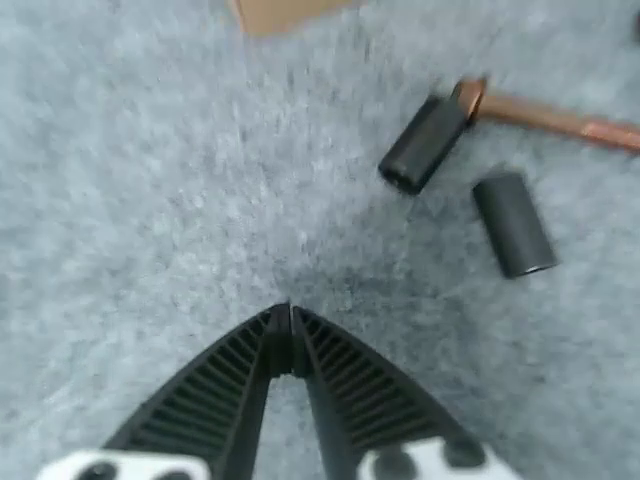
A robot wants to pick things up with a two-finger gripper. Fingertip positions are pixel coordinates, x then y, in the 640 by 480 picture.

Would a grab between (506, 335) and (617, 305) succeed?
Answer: No

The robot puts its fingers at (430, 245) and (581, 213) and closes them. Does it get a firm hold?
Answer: Yes

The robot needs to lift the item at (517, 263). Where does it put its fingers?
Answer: [[453, 244], [558, 214]]

